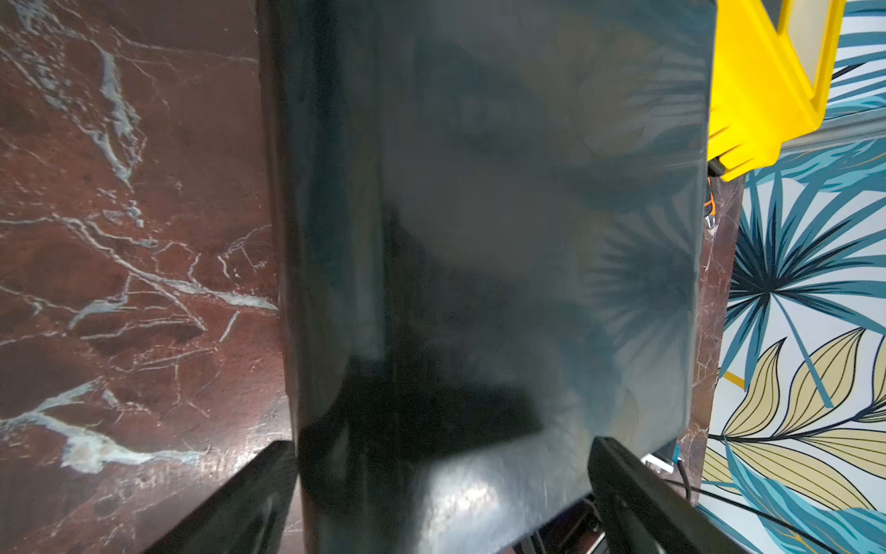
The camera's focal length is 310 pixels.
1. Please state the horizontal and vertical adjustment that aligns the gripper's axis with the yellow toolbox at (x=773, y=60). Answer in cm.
19.9 centimetres to the right and 11.2 centimetres up
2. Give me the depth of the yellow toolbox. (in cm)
around 18.5 centimetres
